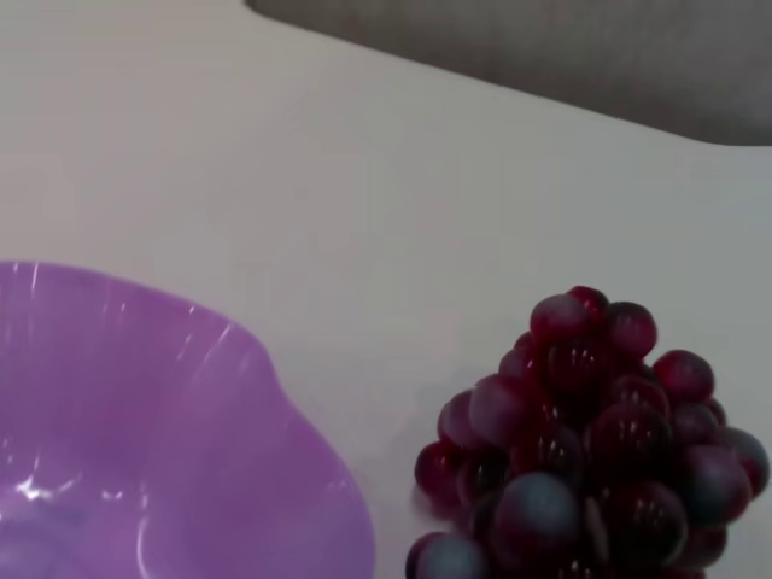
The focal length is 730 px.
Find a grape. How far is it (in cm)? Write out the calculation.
Location: (684, 374)
Endpoints: (659, 376), (713, 376)
Size in pixels = 713 − 659 = 54 px
Real size ≈ 1.5 cm
Depth = focal length × real size / size in pixels = 730 × 1.5 / 54 = 20.3 cm
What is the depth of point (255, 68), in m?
0.49
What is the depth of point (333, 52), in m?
0.51
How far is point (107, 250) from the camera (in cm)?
32.8
